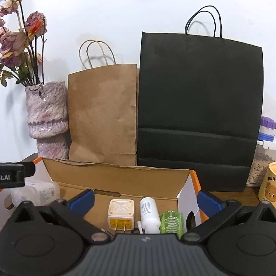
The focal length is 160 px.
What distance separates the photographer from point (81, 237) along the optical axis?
0.054 m

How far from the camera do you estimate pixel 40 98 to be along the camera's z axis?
0.343m

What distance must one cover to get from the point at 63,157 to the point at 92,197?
35.9 cm

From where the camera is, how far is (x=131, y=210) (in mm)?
218

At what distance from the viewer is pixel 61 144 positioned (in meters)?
0.426

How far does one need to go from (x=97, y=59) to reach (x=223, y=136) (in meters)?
0.378

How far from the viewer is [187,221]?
0.193 m

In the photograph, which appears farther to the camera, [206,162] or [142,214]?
[206,162]

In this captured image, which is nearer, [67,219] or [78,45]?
[67,219]

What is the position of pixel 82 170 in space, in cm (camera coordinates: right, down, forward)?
(-11.3, 6.4, 30.2)

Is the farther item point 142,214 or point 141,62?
point 141,62

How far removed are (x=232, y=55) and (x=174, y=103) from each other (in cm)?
15.3

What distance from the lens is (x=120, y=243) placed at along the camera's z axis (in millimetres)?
49

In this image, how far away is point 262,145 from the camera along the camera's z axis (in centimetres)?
25.9

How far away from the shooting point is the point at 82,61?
0.411m

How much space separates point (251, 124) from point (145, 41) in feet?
0.860

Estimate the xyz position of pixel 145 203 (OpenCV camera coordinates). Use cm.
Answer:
(1.1, 10.5, 23.7)

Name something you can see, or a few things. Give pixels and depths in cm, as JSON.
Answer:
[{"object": "white bottle", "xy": [149, 214], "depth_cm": 21.1}, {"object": "cardboard box", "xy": [124, 180], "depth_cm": 29.0}]
